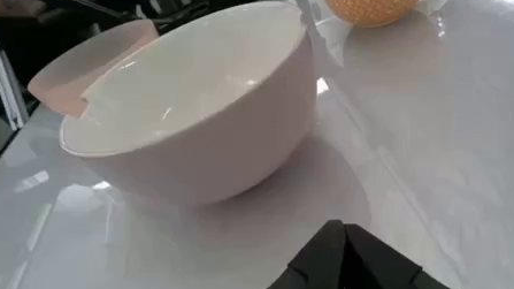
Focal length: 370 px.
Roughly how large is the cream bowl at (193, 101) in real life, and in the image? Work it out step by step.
Physical size ≈ 15.3 cm
Edges: (92, 169), (312, 59)
Size in pixels = sqrt((312 - 92)^2 + (169 - 59)^2) = 246 px
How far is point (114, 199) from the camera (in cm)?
35.0
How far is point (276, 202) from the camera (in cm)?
27.6
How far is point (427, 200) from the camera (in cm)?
23.2
